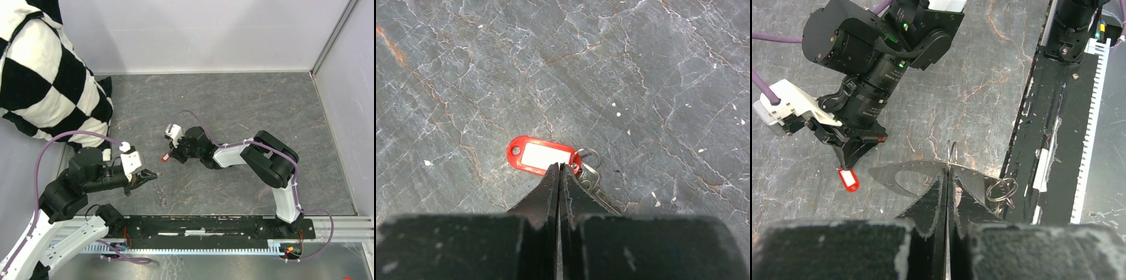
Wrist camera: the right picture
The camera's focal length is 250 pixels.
**Tell which is farther away: pixel (821, 128) or pixel (965, 112). Tell me briefly.**
Seen from the camera, of pixel (821, 128) and pixel (965, 112) the further one is pixel (965, 112).

**What's farther from the viewpoint: pixel (929, 213) or pixel (962, 66)? Tell me briefly.**
Between pixel (929, 213) and pixel (962, 66), the one lying at greater depth is pixel (962, 66).

**Estimate the camera's range to pixel (992, 60). Tell me briefly.**
The depth of pixel (992, 60) is 483 millimetres.

**distance camera pixel (885, 123)
Tell me briefly.**
The range from the camera to pixel (885, 123) is 455 millimetres.

